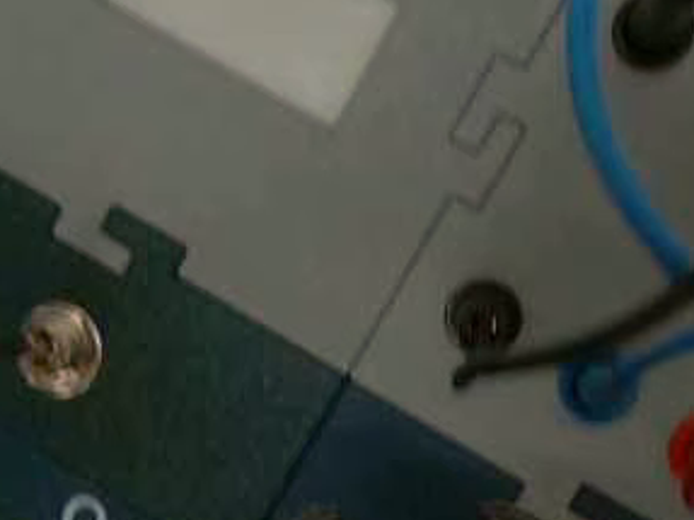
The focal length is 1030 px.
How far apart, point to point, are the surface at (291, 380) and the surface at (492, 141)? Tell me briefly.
Somewhere around 5.5 centimeters.
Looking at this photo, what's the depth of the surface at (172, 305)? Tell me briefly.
Approximately 18.9 centimeters.
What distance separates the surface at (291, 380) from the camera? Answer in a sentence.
It's about 18.5 centimeters away.
